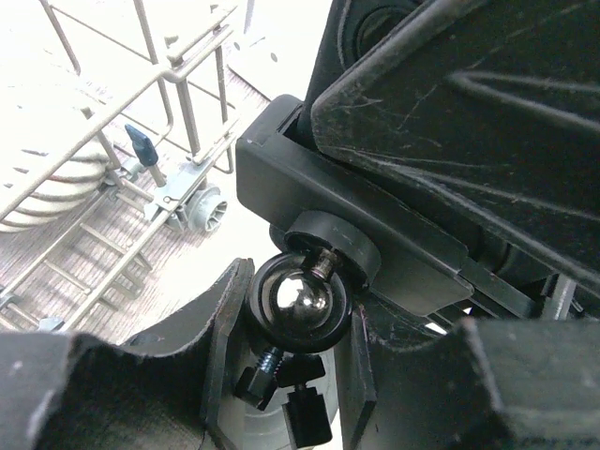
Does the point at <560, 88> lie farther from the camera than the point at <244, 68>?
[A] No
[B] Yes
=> [A]
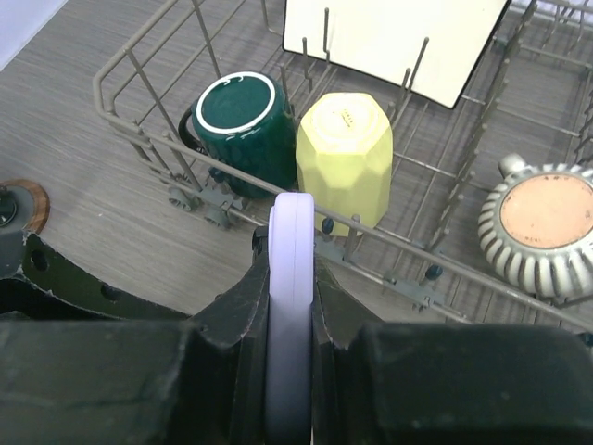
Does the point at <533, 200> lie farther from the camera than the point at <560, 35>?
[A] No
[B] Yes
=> [A]
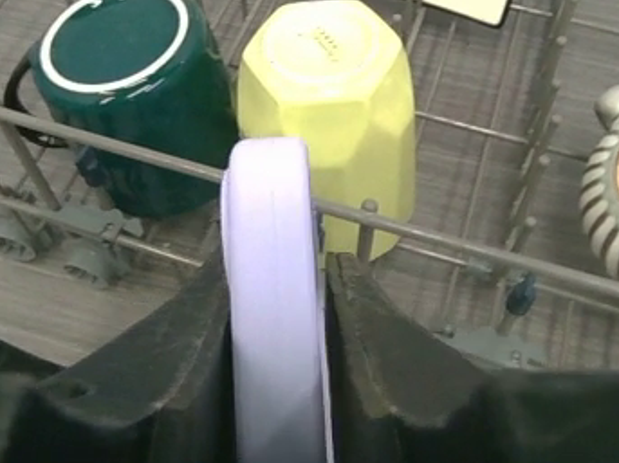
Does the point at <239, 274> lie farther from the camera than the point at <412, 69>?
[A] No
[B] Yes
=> [A]
